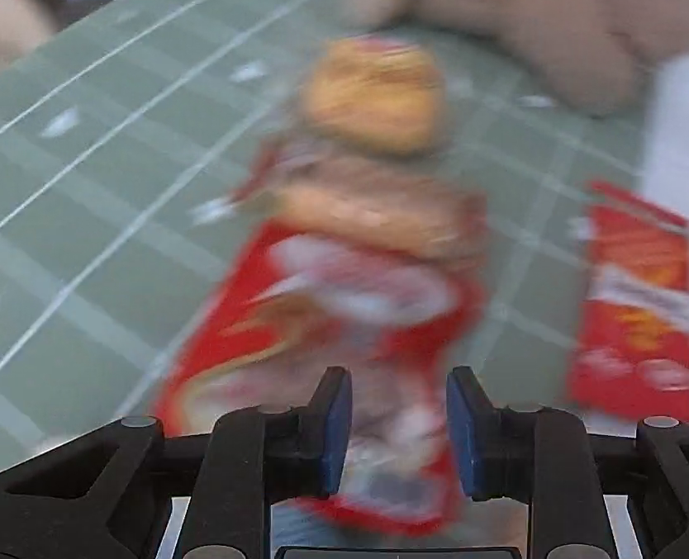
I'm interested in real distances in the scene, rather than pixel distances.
The distance separating point 153,383 and point 332,440 is roughly 12.3 cm.
From the lens, point 648,257 is about 27.0 cm away.
Between point 153,383 and point 336,16, the greater distance from the camera belongs to point 336,16.
Point 288,244 and point 332,440 differ in depth, and the closer of them is point 332,440.
In this photo, of point 91,526 and point 277,240, the one closer to the camera is point 91,526.
A straight line from point 648,257 to point 336,16 would be 24.4 cm long.
The real-world distance between point 288,244 and point 91,526 is approximately 18.0 cm.
